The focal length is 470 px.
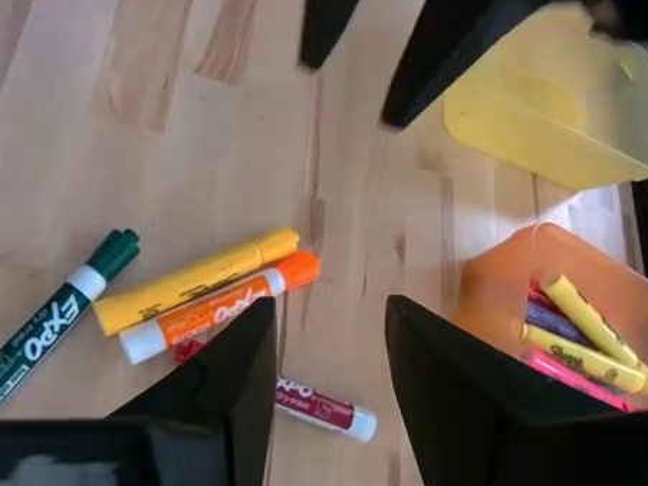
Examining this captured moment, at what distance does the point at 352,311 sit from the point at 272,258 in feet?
0.221

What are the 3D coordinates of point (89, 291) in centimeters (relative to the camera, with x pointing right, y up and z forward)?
(-11.4, -2.3, 22.0)

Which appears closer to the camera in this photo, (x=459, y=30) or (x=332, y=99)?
(x=459, y=30)

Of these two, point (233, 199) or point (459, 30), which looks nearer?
point (459, 30)

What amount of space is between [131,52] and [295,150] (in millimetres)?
118

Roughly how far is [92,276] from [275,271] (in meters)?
0.096

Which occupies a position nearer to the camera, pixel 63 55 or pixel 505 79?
pixel 63 55

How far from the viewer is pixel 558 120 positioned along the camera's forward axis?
458mm

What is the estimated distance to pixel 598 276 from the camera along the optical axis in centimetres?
34.6

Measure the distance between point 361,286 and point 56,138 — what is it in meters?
0.201

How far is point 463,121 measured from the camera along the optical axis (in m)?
0.370

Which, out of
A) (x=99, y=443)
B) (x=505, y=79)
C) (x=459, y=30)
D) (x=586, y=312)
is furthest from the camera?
(x=505, y=79)

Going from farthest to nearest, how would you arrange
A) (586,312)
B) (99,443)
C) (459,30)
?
(586,312) > (459,30) > (99,443)

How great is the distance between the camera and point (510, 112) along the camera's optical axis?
1.122 feet

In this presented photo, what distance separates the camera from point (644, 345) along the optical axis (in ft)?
1.299

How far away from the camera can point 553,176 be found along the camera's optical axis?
1.355 ft

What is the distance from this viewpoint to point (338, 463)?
10.71 inches

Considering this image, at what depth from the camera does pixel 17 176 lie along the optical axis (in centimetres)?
23.2

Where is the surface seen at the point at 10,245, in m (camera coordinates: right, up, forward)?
(-0.156, -0.001, 0.222)

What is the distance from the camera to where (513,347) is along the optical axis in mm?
273

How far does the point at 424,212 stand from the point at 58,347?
255mm

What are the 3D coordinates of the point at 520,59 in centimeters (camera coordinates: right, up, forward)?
(18.3, 17.1, 44.4)

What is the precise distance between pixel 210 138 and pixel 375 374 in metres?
0.181
